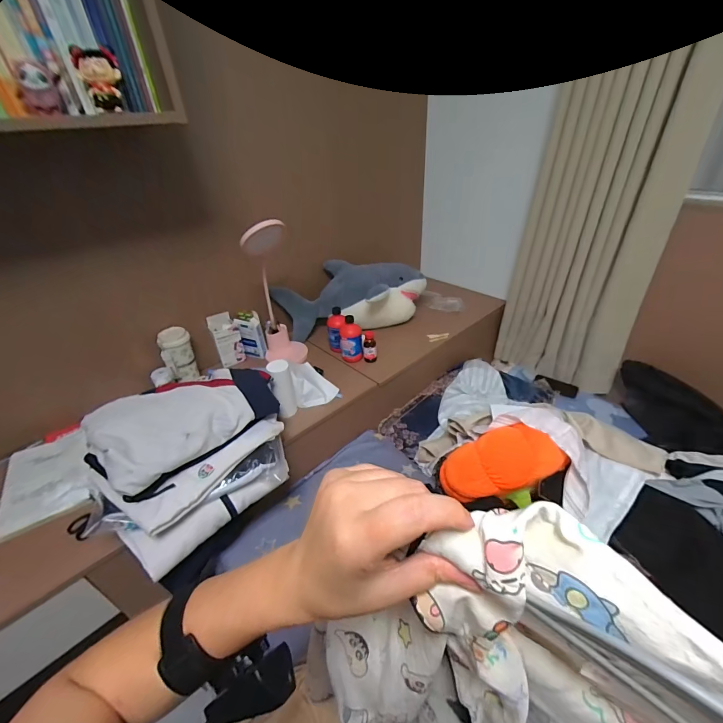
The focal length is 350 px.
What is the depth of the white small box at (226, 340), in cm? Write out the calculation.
Edge pixels: (217, 313), (237, 364)
Physical span: about 18.4 cm
Apparent span = sqrt((237 - 217)^2 + (364 - 313)^2) = 55 px
Distance from the camera = focal length * physical span / apparent span = 350 * 18.4 / 55 = 117.1 cm
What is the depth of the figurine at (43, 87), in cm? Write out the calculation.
Edge pixels: (30, 59), (46, 115)
Physical span: about 10.2 cm
Apparent span = sqrt((46 - 30)^2 + (115 - 59)^2) = 58 px
Distance from the camera = focal length * physical span / apparent span = 350 * 10.2 / 58 = 61.6 cm
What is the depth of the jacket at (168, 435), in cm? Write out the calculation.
Edge pixels: (98, 473), (256, 369)
Physical span: about 41.8 cm
Apparent span = sqrt((256 - 98)^2 + (473 - 369)^2) = 189 px
Distance from the camera = focal length * physical span / apparent span = 350 * 41.8 / 189 = 77.4 cm
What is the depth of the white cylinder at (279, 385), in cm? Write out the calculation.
Edge pixels: (275, 360), (292, 416)
Physical span: about 15.8 cm
Apparent span = sqrt((292 - 275)^2 + (416 - 360)^2) = 59 px
Distance from the camera = focal length * physical span / apparent span = 350 * 15.8 / 59 = 93.7 cm
